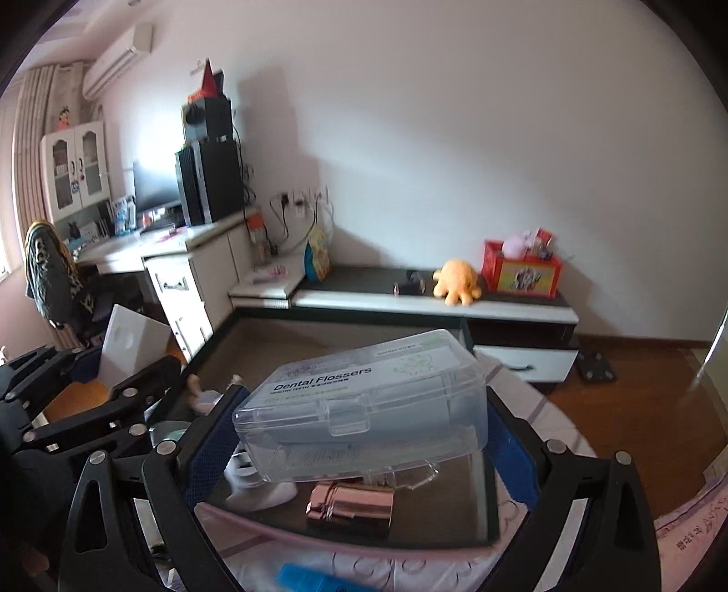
Roughly how far is the shiny rose-gold cylinder at pixel 351,503 from the surface at 301,314 in the actual scene, in cm?
22.3 cm

Roughly how far is the surface at 299,405 from the surface at 419,280 in the actual scene, in cm?
104.9 cm

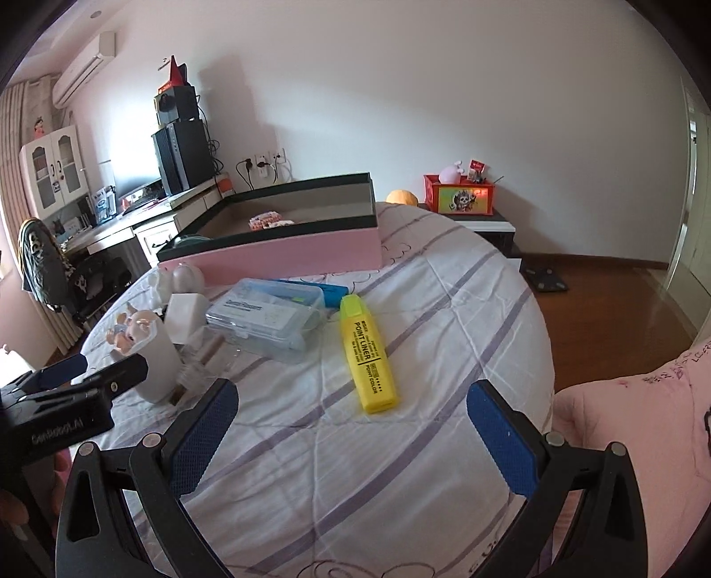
Roughly how far is the striped white cloth at pixel 355,489 from the yellow highlighter at pixel 366,353 in the actual scene, in cm?
8.6 cm

Roughly how far is the surface at 487,256 from the surface at 149,124 in the actual scene, in cm?
190.5 cm

